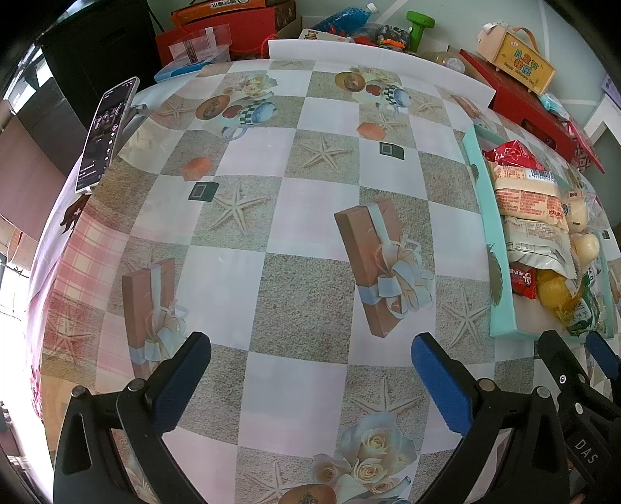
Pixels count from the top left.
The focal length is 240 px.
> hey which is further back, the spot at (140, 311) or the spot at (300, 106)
the spot at (300, 106)
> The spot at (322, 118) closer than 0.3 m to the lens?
yes
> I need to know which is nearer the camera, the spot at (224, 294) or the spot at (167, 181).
the spot at (224, 294)
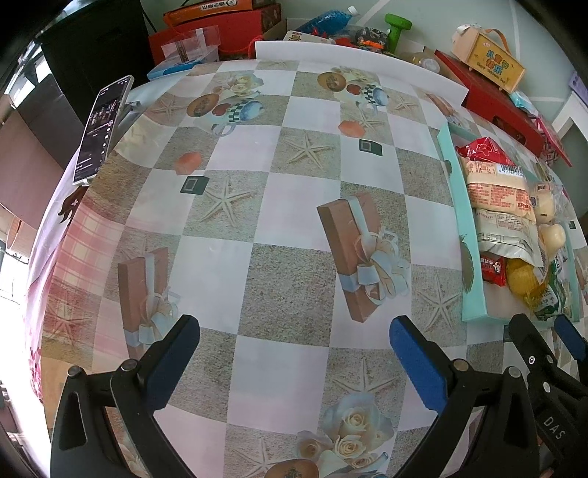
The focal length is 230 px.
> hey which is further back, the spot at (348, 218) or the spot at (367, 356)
the spot at (348, 218)
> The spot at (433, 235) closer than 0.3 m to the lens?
yes
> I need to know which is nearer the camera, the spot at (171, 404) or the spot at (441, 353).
the spot at (441, 353)
